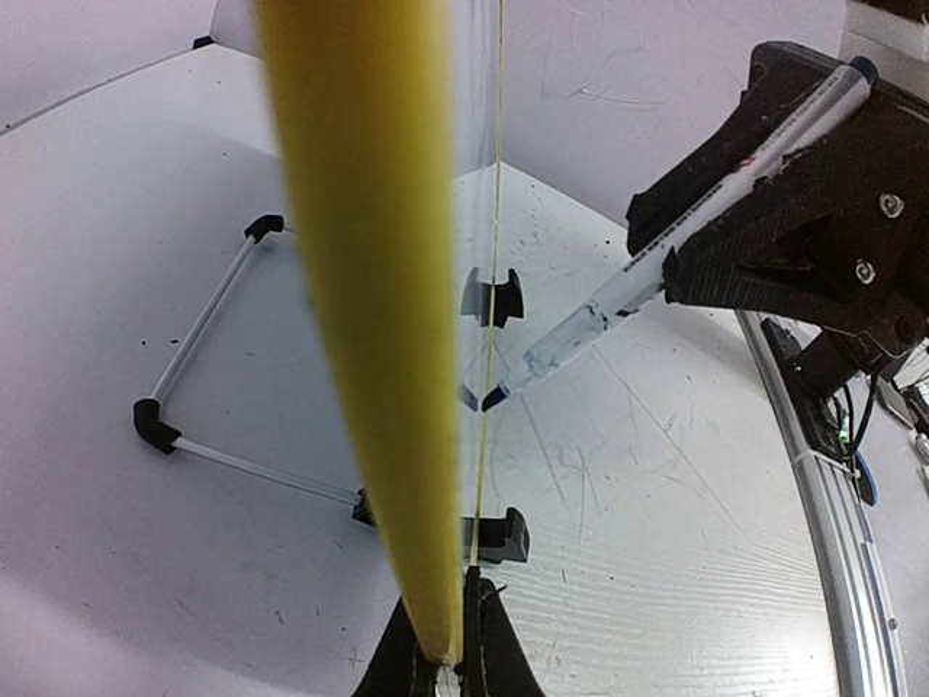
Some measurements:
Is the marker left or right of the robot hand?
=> right
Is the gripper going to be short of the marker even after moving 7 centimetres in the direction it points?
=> no
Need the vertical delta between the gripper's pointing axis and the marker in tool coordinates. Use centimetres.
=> 10.6 centimetres up
